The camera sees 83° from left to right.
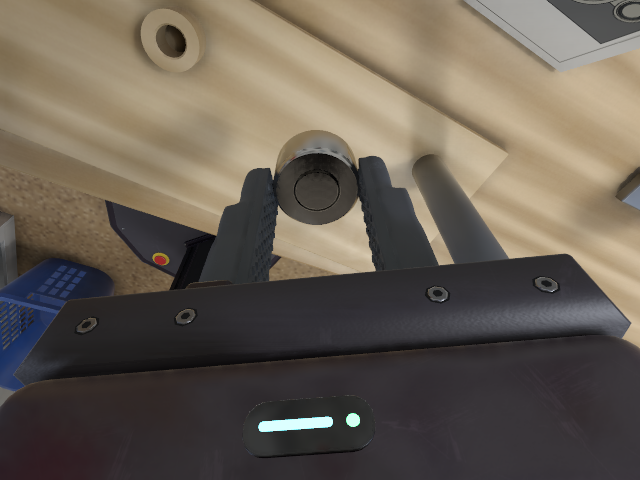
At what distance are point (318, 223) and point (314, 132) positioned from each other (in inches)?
1.58

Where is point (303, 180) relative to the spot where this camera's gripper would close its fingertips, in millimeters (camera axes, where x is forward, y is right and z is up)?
(-9, -5, 0)

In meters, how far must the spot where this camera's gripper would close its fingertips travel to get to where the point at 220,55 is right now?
0.140

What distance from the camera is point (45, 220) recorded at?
4.256 feet

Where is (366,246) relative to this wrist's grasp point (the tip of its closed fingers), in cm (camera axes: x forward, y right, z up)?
(17.8, 4.5, -3.2)

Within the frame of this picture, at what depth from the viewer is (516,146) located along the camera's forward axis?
11.51 inches

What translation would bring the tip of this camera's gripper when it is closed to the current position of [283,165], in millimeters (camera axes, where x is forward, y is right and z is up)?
(-12, -13, 5)

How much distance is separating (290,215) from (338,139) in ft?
0.130

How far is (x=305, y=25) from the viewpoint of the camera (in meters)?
0.239

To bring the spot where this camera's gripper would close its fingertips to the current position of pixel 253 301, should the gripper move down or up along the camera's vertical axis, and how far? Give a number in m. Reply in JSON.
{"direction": "down", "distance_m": 0.038}

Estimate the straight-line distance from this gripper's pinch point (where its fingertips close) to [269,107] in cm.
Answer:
12.6

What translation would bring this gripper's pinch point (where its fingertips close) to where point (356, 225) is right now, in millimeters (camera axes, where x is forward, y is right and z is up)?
(163, 34, -13)

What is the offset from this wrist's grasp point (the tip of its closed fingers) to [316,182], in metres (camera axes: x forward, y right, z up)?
(-0.008, 0.000, -0.001)

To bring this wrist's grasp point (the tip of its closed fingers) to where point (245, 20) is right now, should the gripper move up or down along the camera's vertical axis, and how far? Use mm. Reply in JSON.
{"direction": "up", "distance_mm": 112}

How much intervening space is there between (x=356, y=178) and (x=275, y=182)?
0.034 m

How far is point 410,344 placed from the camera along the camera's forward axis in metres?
0.064

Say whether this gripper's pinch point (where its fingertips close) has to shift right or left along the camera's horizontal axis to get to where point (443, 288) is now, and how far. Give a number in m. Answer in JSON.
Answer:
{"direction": "right", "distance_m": 0.026}

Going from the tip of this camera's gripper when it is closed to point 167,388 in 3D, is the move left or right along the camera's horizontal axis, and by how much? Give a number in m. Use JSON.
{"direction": "left", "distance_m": 0.024}

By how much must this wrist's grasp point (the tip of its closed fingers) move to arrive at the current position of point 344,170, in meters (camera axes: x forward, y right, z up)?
(-0.011, 0.012, 0.003)

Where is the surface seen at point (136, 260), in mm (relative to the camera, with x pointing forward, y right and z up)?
(1416, -712, -80)
